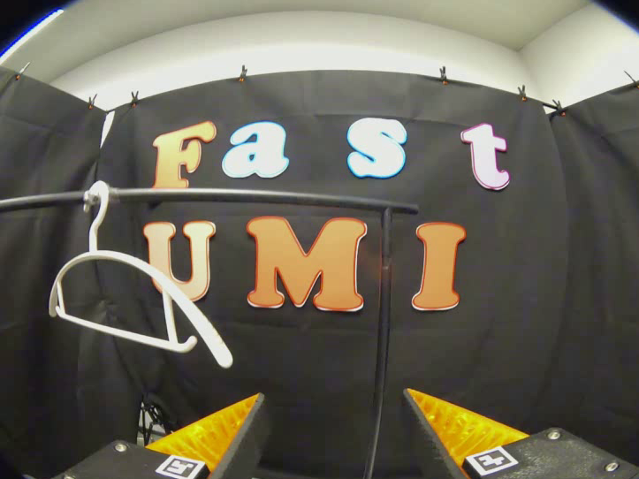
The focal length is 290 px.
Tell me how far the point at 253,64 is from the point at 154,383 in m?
1.72

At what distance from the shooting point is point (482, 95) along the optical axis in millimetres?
860

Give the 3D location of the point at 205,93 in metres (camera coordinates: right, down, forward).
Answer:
(-0.493, -0.732, 1.000)

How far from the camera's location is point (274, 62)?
3.238ft

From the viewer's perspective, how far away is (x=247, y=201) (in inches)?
14.22

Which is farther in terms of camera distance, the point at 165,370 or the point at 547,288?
the point at 165,370

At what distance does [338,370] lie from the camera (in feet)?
2.95

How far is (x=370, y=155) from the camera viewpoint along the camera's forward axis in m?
0.90

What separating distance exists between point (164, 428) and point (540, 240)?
2006 mm

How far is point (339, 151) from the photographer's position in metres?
0.91

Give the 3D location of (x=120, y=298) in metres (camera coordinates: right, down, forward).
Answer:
(-0.896, 0.272, 1.008)

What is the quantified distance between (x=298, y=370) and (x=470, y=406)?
72.3 cm

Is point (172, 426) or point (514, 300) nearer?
point (514, 300)

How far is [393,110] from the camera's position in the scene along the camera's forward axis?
898 millimetres

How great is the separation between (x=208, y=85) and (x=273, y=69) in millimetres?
296

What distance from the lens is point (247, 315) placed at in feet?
3.06

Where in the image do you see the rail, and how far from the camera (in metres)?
(219,196), 0.344 metres
